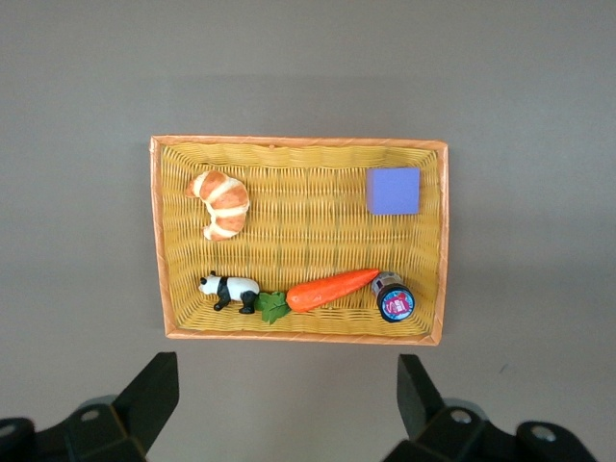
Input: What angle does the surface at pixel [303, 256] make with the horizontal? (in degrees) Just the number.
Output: 0
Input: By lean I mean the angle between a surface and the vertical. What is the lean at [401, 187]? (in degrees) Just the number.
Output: 90
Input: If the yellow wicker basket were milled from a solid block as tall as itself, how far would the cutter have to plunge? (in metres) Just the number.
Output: 0.063
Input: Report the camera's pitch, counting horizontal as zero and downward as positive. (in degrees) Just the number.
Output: 82
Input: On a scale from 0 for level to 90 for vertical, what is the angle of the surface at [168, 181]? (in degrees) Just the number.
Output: 67
